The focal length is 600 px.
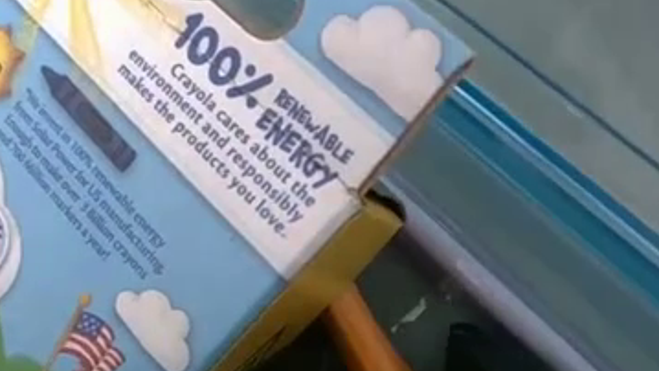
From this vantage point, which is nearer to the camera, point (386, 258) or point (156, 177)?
point (156, 177)

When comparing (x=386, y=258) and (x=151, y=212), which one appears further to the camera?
(x=386, y=258)

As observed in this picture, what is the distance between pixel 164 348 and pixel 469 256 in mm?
55

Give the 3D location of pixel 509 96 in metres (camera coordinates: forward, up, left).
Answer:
(0.114, 0.017, -0.034)

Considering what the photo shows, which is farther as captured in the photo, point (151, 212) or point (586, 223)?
point (586, 223)

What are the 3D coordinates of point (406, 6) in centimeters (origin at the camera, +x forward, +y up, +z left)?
(7.3, 2.1, -0.9)

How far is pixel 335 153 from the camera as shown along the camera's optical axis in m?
0.072

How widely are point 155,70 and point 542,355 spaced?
75 millimetres

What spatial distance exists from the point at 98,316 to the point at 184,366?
1.4 centimetres

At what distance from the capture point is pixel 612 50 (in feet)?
0.370

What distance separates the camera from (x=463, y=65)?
71mm

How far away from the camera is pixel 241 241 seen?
0.073m

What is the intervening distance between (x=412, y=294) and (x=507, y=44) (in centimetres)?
5.2

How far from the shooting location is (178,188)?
76mm

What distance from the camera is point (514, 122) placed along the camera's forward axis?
11.2 cm

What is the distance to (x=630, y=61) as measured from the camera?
0.111 m

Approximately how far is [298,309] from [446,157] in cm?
4.7

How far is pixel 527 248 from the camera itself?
0.341 ft

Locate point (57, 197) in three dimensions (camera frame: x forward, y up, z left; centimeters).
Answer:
(8.0, -0.2, 3.6)

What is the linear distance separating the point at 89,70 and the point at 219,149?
0.074 feet

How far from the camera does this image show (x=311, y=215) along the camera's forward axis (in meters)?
0.071
